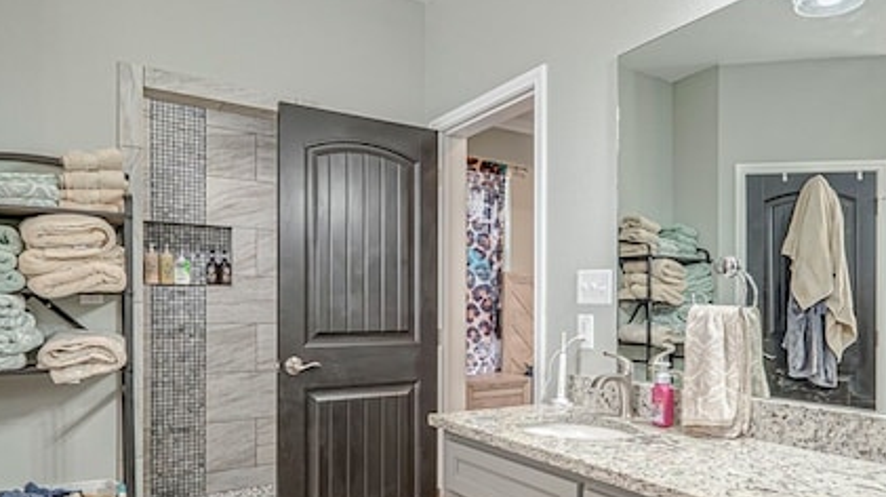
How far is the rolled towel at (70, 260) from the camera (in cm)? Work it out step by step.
Edge pixels: (18, 262), (123, 258)
Actual size ≈ 35.4 cm
Size in pixels = √((123 - 18)² + (262 - 258)²) = 105 px
Focal length ≈ 630 px
Distance = focal length × actual size / size in pixels = 630 × 35.4 / 105 = 212.4 cm
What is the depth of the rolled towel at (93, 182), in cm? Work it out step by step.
Edge pixels: (59, 180), (127, 180)
Actual size ≈ 23.8 cm
Size in pixels = 127 - 59 = 68 px
Distance = focal length × actual size / size in pixels = 630 × 23.8 / 68 = 220.5 cm
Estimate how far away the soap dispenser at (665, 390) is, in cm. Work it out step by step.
Edge pixels: (663, 354), (663, 427)
Actual size ≈ 22.1 cm
Size in pixels = 427 - 354 = 73 px
Distance = focal length × actual size / size in pixels = 630 × 22.1 / 73 = 190.7 cm
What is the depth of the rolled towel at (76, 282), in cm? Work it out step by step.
Edge pixels: (26, 284), (126, 275)
Actual size ≈ 34.6 cm
Size in pixels = √((126 - 26)² + (284 - 275)²) = 100 px
Distance = focal length × actual size / size in pixels = 630 × 34.6 / 100 = 218.0 cm
